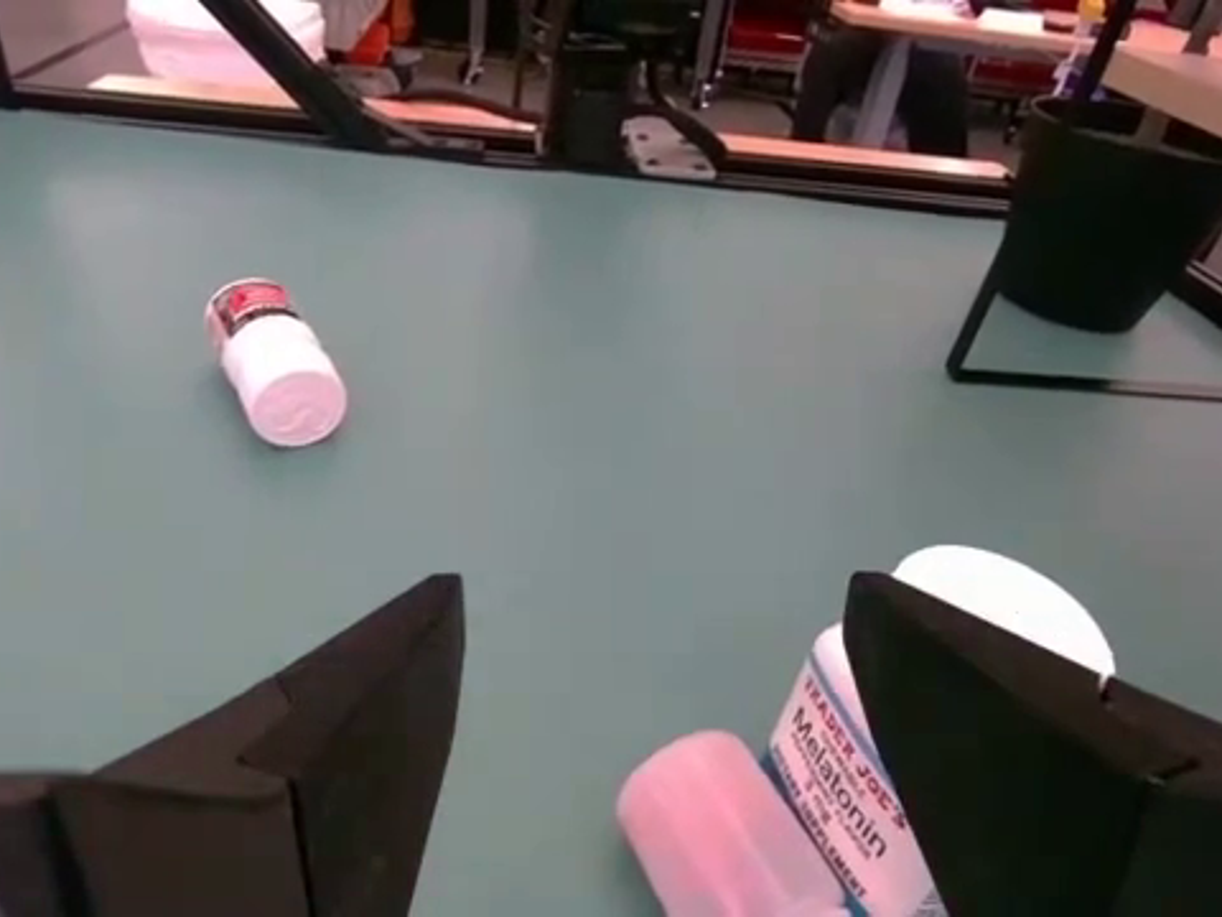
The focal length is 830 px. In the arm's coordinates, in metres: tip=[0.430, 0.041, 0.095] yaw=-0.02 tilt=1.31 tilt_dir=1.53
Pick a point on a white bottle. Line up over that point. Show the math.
White bottle: at (828, 767)
Spot straight below the gripper: below the picture
Gap right in the picture ~ 0.047 m
Gap up in the picture ~ 0.021 m
Picture right, in the arm's axes = (cos(yaw), sin(yaw)) = (cos(-0.02), sin(-0.02)) = (1.000, -0.020)
Picture up, in the arm's axes = (-sin(yaw), cos(yaw)) = (0.020, 1.000)
Move = gap right * picture right + gap up * picture up = 0.047 * (1.000, -0.020) + 0.021 * (0.020, 1.000) = (0.047, 0.020) m
New position = tip + move = (0.430, 0.041) + (0.047, 0.020) = (0.477, 0.061) m
Distance to move = sqrt(0.047**2 + 0.020**2) = 0.051 m
Lined up before the move (within 0.02 m)? 0.051 >= 0.02, so no
